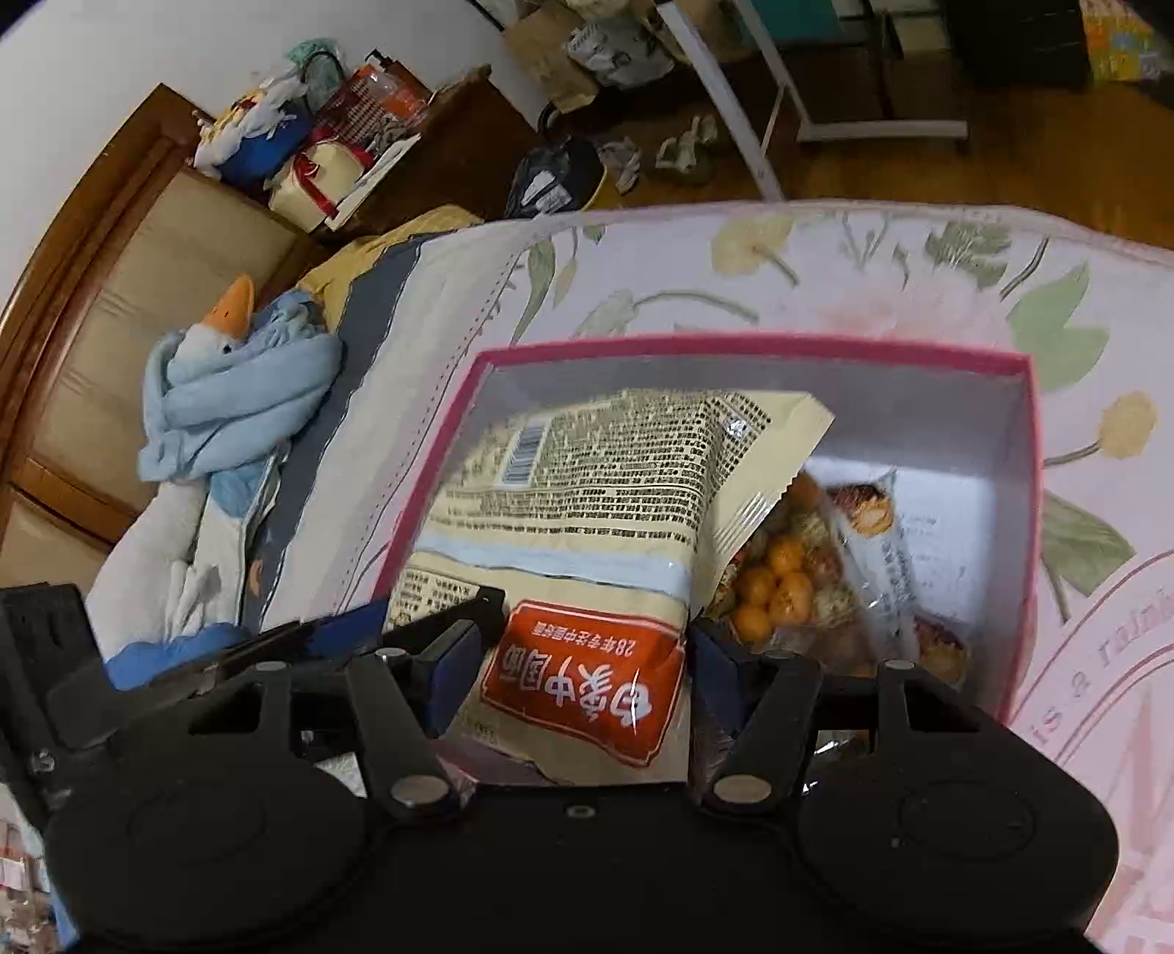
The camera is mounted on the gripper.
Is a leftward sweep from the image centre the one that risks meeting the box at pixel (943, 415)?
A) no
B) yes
A
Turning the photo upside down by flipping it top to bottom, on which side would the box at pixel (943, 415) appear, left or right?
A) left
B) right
B
